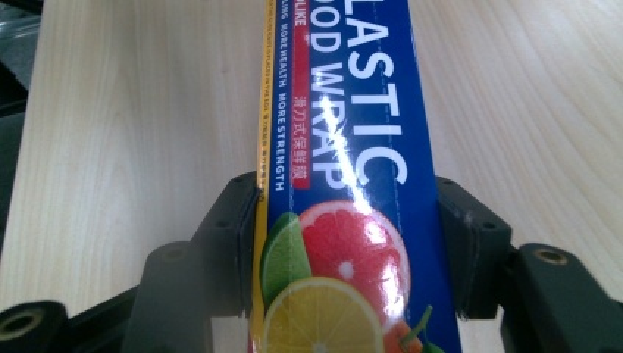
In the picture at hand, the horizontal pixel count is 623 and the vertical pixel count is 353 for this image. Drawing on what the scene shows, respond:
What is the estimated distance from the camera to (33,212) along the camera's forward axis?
20.5 cm

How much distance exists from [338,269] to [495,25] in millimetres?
242

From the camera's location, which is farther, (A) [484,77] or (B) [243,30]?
(B) [243,30]

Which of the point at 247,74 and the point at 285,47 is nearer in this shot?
the point at 285,47

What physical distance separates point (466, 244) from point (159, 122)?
214mm

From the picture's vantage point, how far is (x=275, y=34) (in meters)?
0.097

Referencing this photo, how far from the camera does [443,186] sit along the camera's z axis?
87 mm

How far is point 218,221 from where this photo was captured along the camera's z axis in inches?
2.81

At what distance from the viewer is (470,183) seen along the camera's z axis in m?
0.188

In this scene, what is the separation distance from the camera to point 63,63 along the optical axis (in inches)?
9.93

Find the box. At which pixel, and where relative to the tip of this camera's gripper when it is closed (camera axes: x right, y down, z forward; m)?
(338, 147), offset (-0.002, -0.014, -0.031)

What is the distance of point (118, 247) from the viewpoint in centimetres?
19.1

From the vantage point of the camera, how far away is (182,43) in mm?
250

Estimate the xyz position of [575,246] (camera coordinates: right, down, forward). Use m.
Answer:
(0.142, 0.038, 0.170)

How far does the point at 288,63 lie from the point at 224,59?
0.170m

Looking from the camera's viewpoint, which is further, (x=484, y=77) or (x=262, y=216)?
(x=484, y=77)

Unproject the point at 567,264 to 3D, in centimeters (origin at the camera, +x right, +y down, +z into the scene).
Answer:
(5.0, 1.7, 6.1)

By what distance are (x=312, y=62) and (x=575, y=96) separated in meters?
0.204
